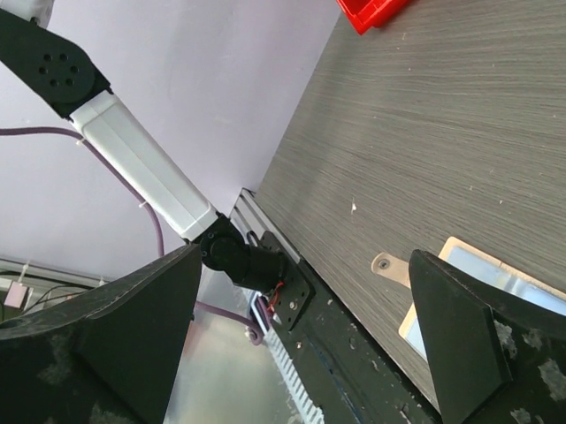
### Distance of pixel [187, 289] from the lens?
Roughly 5.4 inches.

### Less than 10 inches between the lens and pixel [51, 79]? Write 1 for yes and 0 for no.
0

### Checking: how far is pixel [472, 72] from my camera right now?
Depth: 14.8 inches.

